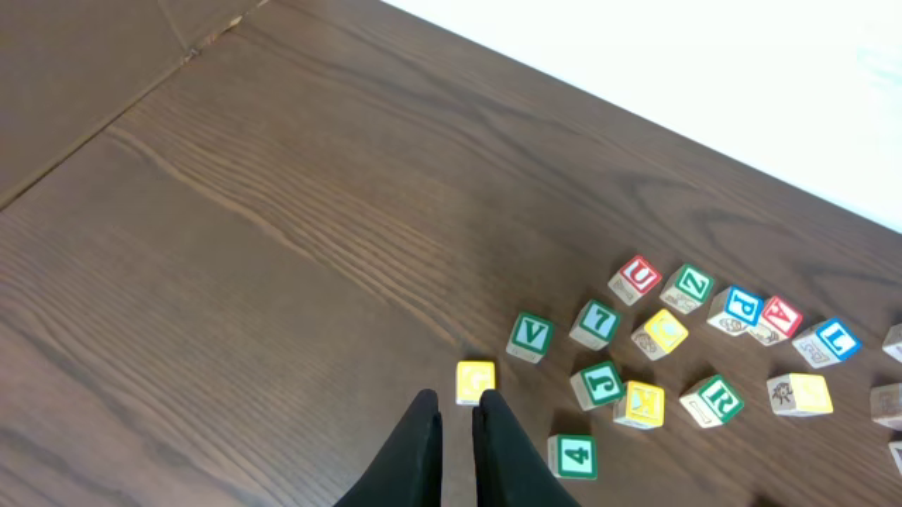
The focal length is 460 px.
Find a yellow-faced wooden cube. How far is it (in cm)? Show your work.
Location: (663, 333)
Edges: (643, 350), (676, 319)
Apparent span = √((676 - 643)² + (350 - 319)²) = 45 px
Real span ≈ 3.9 cm
Depth = focal length · real span / apparent span = 460 · 3.9 / 45 = 39.9 cm
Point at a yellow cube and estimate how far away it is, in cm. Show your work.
Location: (474, 371)
Edges: (457, 383), (493, 383)
Apparent span = 493 - 457 = 36 px
Real span ≈ 3.0 cm
Depth = focal length · real span / apparent span = 460 · 3.0 / 36 = 38.3 cm
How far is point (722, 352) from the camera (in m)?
0.42
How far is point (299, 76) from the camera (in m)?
0.55
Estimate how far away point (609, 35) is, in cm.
49.2
